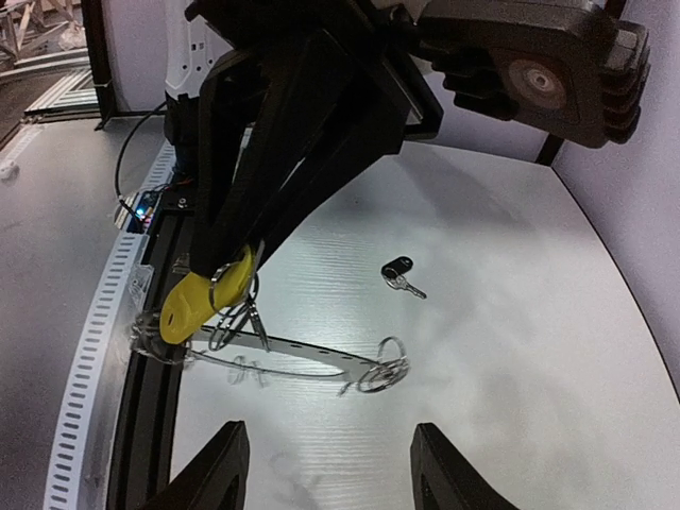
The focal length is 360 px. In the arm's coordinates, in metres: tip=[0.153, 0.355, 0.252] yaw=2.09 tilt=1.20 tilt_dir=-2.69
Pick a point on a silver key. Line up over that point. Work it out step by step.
Silver key: pixel (400, 284)
Going straight down, the gripper lands at: (284, 501)
Gap right in the picture ≈ 0.125 m
Gap up in the picture ≈ 0.251 m
Picture right, in the arm's axes = (cos(yaw), sin(yaw)) = (cos(2.09), sin(2.09)) = (-0.496, 0.868)
Picture up, in the arm's axes = (-sin(yaw), cos(yaw)) = (-0.868, -0.496)
Move = gap right × picture right + gap up × picture up = 0.125 × (-0.496, 0.868) + 0.251 × (-0.868, -0.496) = (-0.280, -0.016) m
Target = tip + move = (0.153, 0.355) + (-0.280, -0.016) = (-0.127, 0.339) m
Length of the move = √((-0.280)² + (-0.016)²) = 0.280 m
Lined up before moving (within 0.02 m)? 0.280 ≥ 0.02, so no
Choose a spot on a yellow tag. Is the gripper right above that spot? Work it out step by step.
Yellow tag: pixel (187, 308)
Going straight down, the gripper lands at: (284, 501)
Gap right in the picture ≈ -0.047 m
Gap up in the picture ≈ 0.035 m
Picture right, in the arm's axes = (cos(yaw), sin(yaw)) = (cos(2.09), sin(2.09)) = (-0.496, 0.868)
Picture up, in the arm's axes = (-sin(yaw), cos(yaw)) = (-0.868, -0.496)
Move = gap right × picture right + gap up × picture up = -0.047 × (-0.496, 0.868) + 0.035 × (-0.868, -0.496) = (-0.007, -0.058) m
Target = tip + move = (0.153, 0.355) + (-0.007, -0.058) = (0.146, 0.297) m
Length of the move = √((-0.007)² + (-0.058)²) = 0.058 m
Lined up (within 0.02 m)? 0.058 ≥ 0.02, so no
